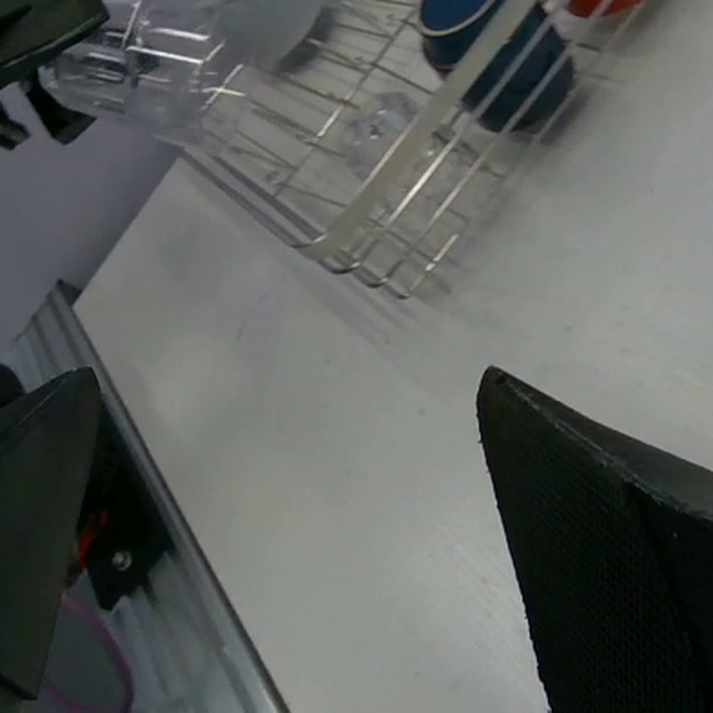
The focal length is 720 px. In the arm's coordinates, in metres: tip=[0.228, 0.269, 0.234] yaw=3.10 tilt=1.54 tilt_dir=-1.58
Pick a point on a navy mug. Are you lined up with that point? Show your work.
Navy mug: pixel (459, 4)
Where the gripper would land if it went straight down: (651, 588)
Gap right in the image: about 0.020 m, ignoring height (the point only appears left of the landing spot because of the viewpoint)
Gap up in the image: about 0.254 m
Image right, in the arm's axes = (cos(yaw), sin(yaw)) = (cos(3.10), sin(3.10)) = (-0.999, 0.042)
Image up, in the arm's axes = (-sin(yaw), cos(yaw)) = (-0.042, -0.999)
Move = gap right * image right + gap up * image up = 0.020 * (-0.999, 0.042) + 0.254 * (-0.042, -0.999) = (-0.031, -0.253) m
New position = tip + move = (0.228, 0.269) + (-0.031, -0.253) = (0.197, 0.016) m
Length of the move = sqrt((-0.031)^2 + (-0.253)^2) = 0.255 m
Lined up (within 0.02 m)? 0.255 >= 0.02, so no
